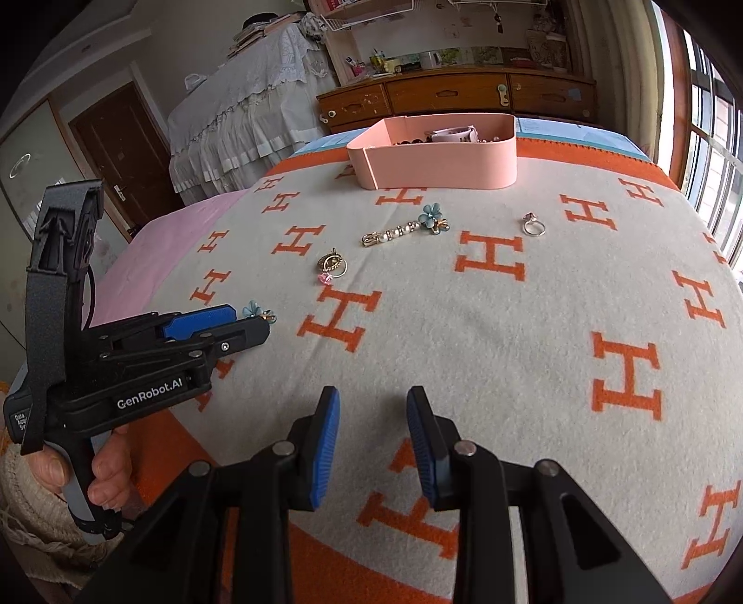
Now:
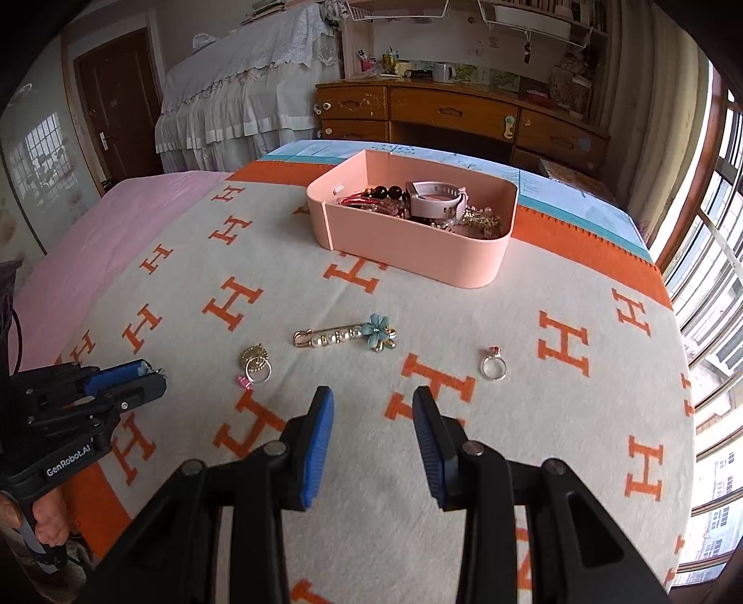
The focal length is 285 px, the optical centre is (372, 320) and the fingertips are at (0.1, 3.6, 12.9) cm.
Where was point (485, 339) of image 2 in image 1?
[520, 214]
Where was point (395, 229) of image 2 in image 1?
[426, 153]
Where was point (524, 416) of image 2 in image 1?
[572, 256]
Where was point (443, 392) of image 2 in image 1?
[498, 248]
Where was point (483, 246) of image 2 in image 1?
[499, 147]
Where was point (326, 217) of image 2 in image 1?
[368, 162]
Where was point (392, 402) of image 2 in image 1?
[458, 261]
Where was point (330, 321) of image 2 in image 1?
[390, 226]
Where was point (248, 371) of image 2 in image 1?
[325, 271]
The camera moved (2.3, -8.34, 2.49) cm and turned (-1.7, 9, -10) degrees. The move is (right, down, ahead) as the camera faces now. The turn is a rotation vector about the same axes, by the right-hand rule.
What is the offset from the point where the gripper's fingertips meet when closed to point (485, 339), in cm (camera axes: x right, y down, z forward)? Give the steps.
Same point in image 1: (520, 214)
Lens distortion: too large to triangulate
Depth ~ 18.1 cm
Right of the camera ~ 7.6 cm
Down from the camera ~ 1.3 cm
Offset = (right, down, depth) - fingertips = (7.6, 1.3, 18.1) - (0.1, 3.6, 12.9) = (7.5, -2.3, 5.2) cm
Is that point where the fingertips would close? no
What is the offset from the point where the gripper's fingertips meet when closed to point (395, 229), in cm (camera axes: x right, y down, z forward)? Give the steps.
Same point in image 1: (426, 153)
Lens distortion: too large to triangulate
Depth ~ 19.9 cm
Right of the camera ~ 1.7 cm
Down from the camera ~ -6.6 cm
Offset = (right, down, depth) - fingertips = (1.7, -6.6, 19.9) - (0.1, 3.6, 12.9) = (1.6, -10.2, 7.0) cm
Is that point where the fingertips would close? no
